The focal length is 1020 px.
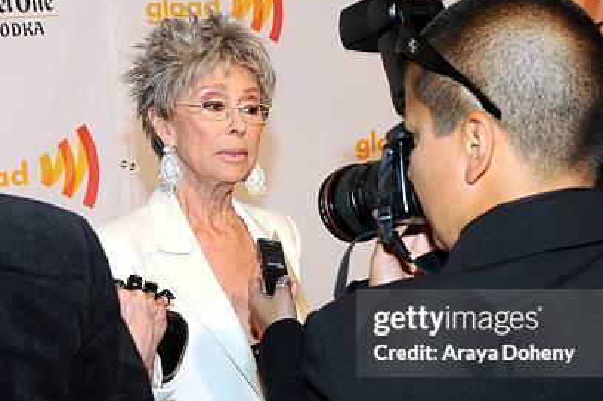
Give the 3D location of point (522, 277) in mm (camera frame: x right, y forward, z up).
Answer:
(226, 1049, -79)

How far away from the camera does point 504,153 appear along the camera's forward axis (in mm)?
1086

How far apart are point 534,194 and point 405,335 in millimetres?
201

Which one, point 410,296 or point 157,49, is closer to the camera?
point 410,296

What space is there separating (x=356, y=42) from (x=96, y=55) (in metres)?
1.62

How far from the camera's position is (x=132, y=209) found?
2.96m

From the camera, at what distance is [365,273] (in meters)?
3.29

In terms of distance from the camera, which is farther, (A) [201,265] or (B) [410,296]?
(A) [201,265]

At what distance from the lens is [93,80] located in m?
2.90

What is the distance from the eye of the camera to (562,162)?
3.58ft

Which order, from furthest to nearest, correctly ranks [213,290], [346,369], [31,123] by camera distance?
[31,123] > [213,290] > [346,369]

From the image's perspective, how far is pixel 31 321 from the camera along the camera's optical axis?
0.95 meters

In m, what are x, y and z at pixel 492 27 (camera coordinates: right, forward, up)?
(0.21, 1.11, 0.19)

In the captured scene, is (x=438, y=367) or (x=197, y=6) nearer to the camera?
(x=438, y=367)

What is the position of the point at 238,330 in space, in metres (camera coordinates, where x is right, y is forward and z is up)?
(-0.12, 2.02, -0.26)

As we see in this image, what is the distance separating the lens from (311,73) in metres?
3.17

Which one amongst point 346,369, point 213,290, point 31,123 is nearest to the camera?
point 346,369

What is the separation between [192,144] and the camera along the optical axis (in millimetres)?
2134

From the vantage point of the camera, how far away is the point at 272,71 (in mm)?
2236

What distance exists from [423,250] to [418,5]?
35 centimetres

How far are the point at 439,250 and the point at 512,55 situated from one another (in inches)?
17.4

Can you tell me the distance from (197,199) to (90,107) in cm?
85

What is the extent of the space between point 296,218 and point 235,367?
1215 mm
